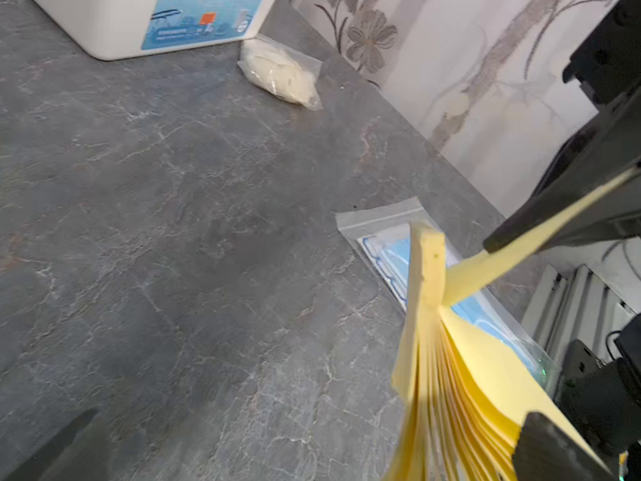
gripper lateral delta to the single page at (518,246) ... 2.9 inches to the right.
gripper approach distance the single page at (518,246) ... 2.4 inches.
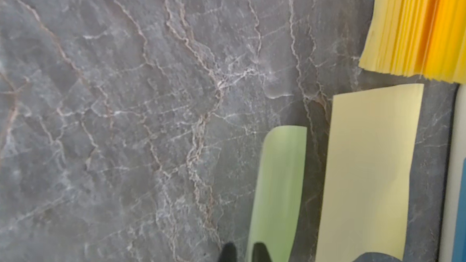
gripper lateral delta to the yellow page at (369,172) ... 2.9 inches to the right.
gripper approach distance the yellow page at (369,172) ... 2.5 inches.
